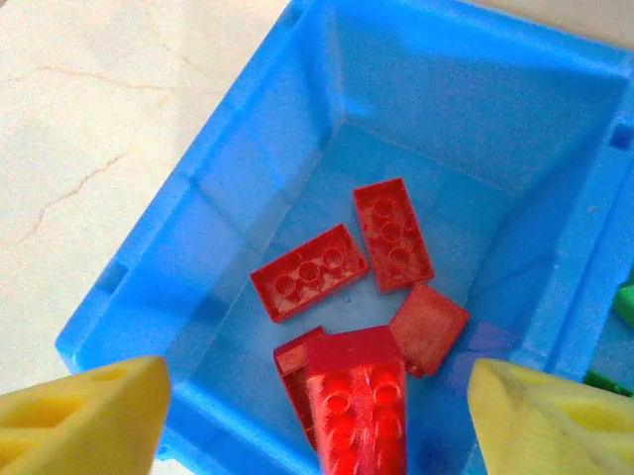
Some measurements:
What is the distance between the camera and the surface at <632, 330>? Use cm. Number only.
21.7
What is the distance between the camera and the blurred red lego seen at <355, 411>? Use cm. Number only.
11.6
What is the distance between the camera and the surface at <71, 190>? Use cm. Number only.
29.3
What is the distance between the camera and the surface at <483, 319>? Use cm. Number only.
17.6
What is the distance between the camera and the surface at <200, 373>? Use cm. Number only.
23.7
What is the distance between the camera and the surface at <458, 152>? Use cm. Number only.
23.6
